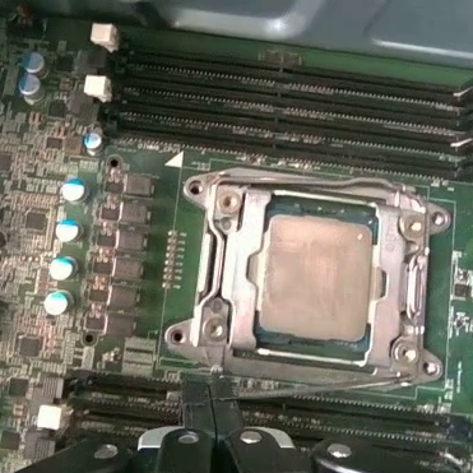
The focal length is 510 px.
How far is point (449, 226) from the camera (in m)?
0.192
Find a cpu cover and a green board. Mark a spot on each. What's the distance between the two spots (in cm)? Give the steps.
Cpu cover: pixel (407, 282), depth ≈ 18.4 cm
Green board: pixel (153, 128), depth ≈ 19.4 cm
Offset in the image plane ≈ 11.0 cm
Depth offset = 19.4 - 18.4 = 1.0 cm
Total distance = √(offset in the image plane² + depth offset²) = √(11.0² + 1.0²) = 11.0 cm
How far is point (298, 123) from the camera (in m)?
0.195
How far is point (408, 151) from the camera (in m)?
0.195
